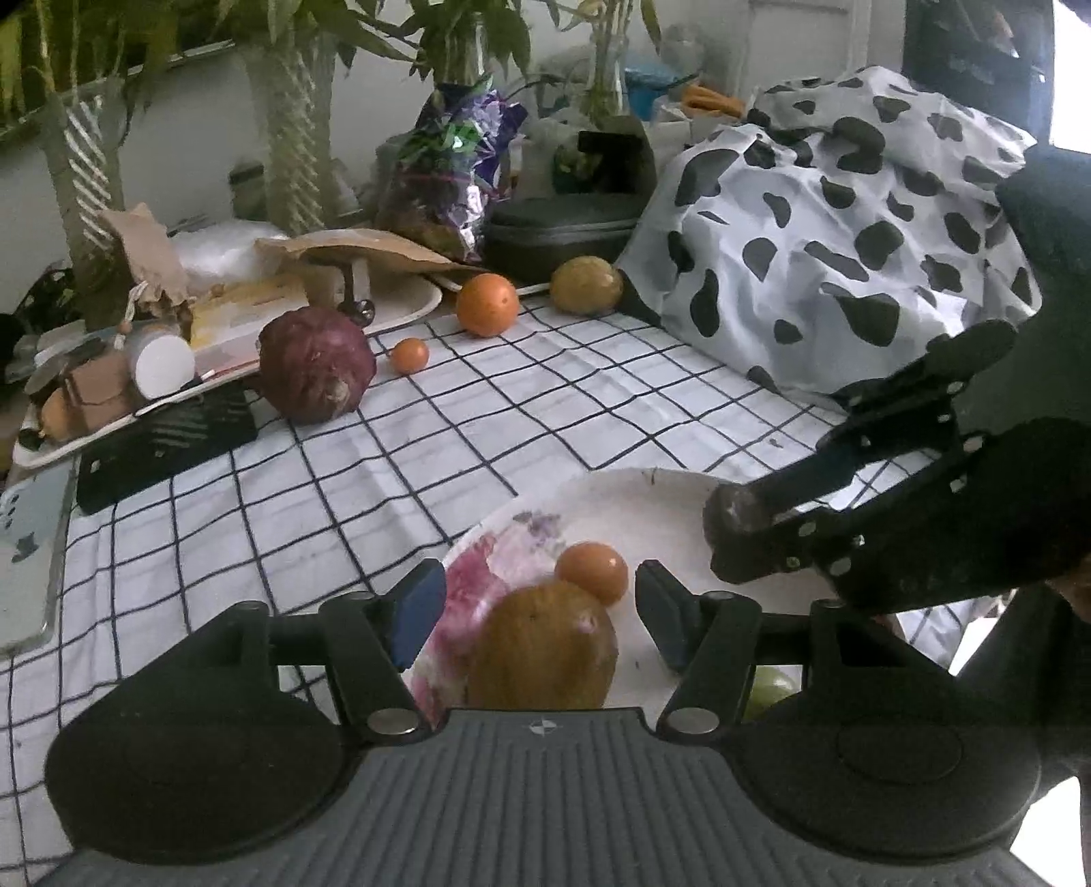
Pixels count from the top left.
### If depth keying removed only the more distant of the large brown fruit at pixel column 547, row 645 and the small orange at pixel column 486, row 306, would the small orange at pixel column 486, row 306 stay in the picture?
no

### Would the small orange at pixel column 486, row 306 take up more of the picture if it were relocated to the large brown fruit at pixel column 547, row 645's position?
yes

